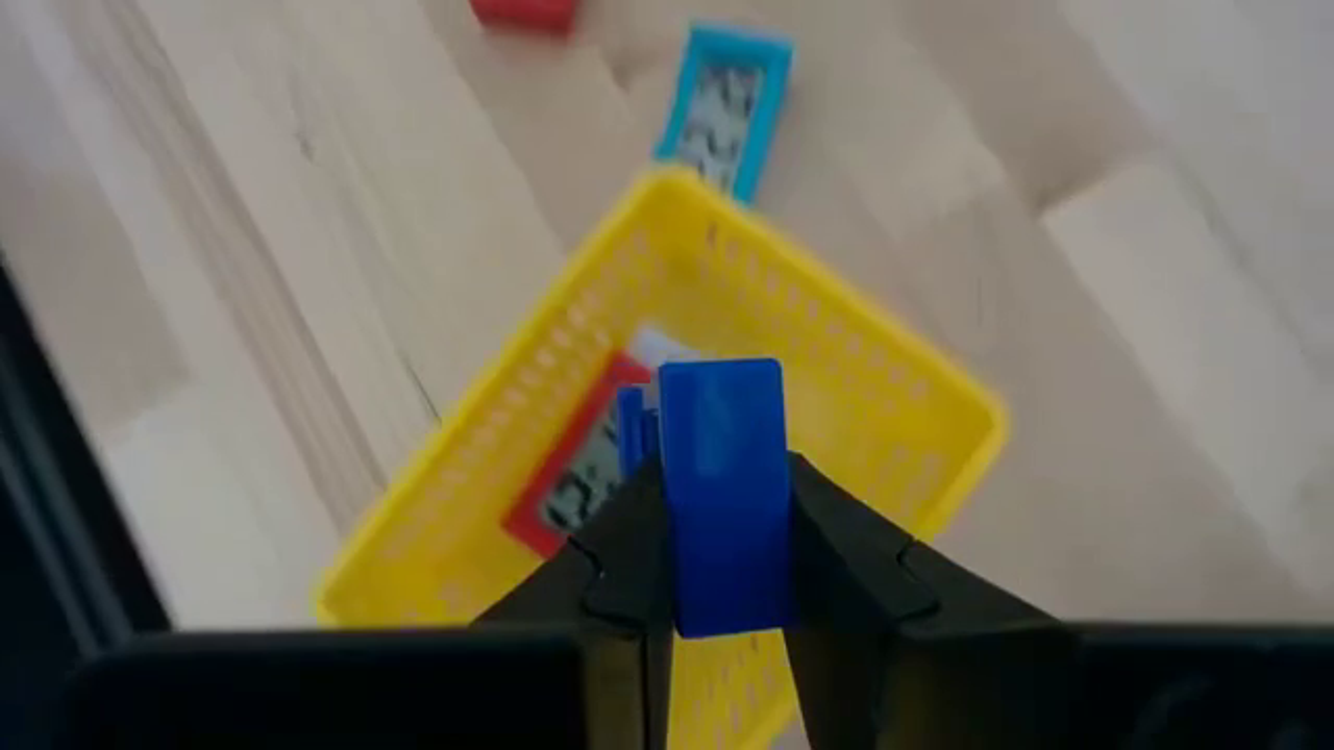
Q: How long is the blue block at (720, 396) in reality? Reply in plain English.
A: In the real world, the longest dimension of the blue block at (720, 396) is about 1.4 inches.
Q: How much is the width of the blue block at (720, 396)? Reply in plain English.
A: The true width of the blue block at (720, 396) is 0.6 inches.
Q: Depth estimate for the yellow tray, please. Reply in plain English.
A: The camera depth at the yellow tray is 8.6 inches.
